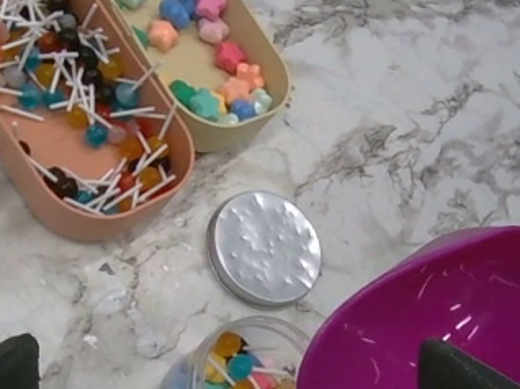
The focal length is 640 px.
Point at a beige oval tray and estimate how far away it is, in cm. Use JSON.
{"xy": [190, 61], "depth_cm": 47.0}
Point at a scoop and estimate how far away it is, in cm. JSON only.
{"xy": [496, 290], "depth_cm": 22.7}
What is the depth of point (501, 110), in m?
0.633
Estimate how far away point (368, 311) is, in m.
0.206
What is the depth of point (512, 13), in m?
0.706
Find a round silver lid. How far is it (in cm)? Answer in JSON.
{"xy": [262, 244], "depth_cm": 43.7}
